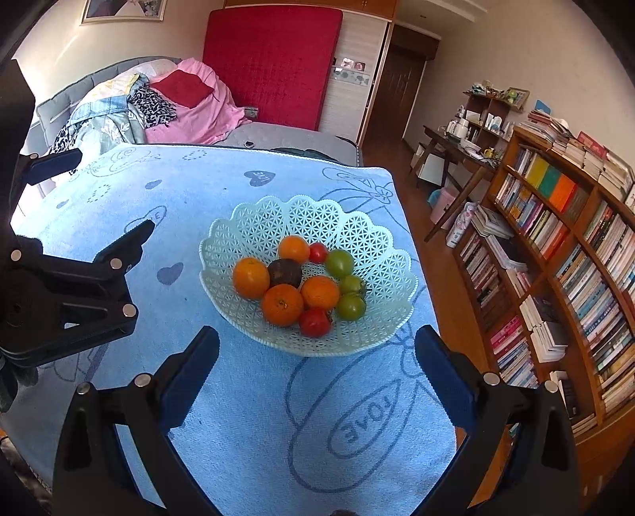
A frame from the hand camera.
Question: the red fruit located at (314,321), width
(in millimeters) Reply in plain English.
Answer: About 28 mm.

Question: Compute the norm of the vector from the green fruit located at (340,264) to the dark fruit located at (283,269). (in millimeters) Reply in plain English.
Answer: It comes to 68 mm.

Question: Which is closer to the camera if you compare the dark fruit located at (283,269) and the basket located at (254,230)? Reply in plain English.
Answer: The closer one is the dark fruit.

